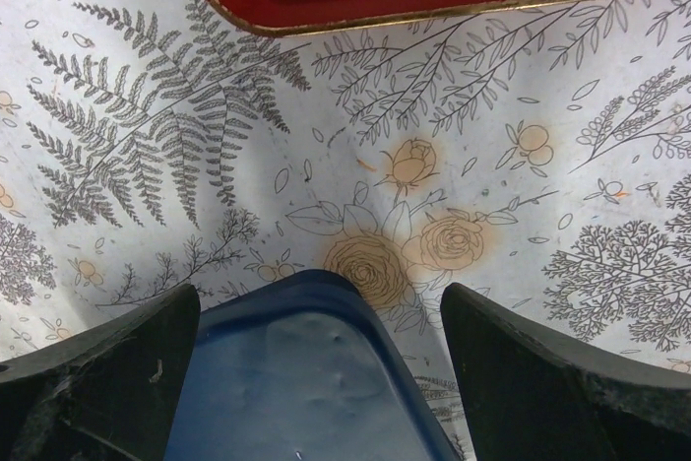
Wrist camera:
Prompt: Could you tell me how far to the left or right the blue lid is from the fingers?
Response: 0.007m to the left

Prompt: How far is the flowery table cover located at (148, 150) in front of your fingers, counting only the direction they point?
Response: ~0.072m

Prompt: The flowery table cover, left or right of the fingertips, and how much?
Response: 0.077m to the left

